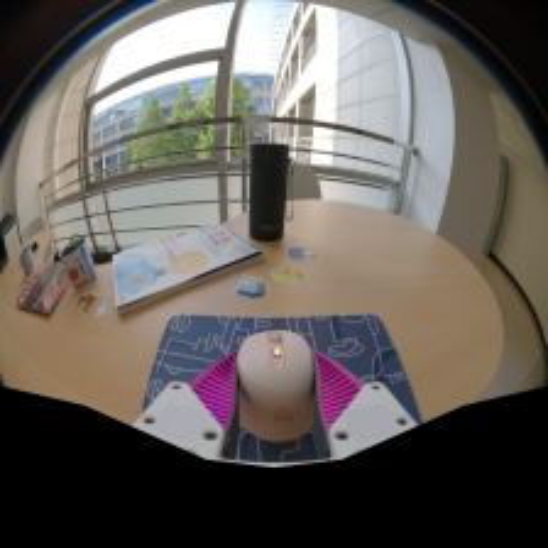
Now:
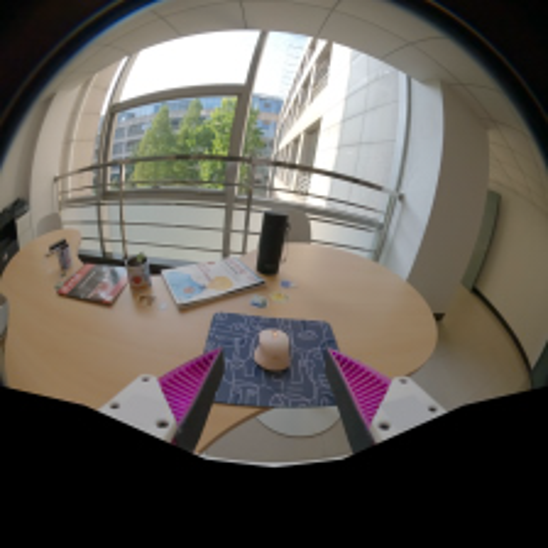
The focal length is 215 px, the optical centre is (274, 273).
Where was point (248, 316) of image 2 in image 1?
[230, 319]
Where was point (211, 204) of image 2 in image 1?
[202, 174]
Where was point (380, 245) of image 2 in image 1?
[398, 206]
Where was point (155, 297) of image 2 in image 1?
[95, 296]
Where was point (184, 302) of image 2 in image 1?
[127, 300]
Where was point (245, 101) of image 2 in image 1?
[228, 63]
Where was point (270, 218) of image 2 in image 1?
[261, 150]
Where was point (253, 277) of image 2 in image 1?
[243, 247]
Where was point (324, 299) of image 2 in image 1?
[360, 273]
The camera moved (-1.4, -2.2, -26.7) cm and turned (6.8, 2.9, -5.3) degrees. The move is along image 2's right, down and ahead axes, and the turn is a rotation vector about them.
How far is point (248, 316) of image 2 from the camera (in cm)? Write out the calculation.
Match in image 1: (230, 319)
Lens distortion: small
Without the rotation = (230, 319) rotated by (-6.8, -2.9, 5.3) degrees = (211, 342)
Parallax in x = 211 - 248 = -37 px
Pixels from centre = 211 - 274 = -63 px
Depth = (focal length * move right - pixels from centre * move ahead) / parallax = (215 * (-1.4) - (-63) * (-26.7)) / (-37) = (-301 - 1682.1) / (-37) = -1983.1 / (-37) = 53.6 cm
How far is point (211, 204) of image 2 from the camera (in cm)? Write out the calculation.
Match in image 1: (202, 174)
Lens distortion: too large to triangulate
Depth by eye ≈ 178.1 cm
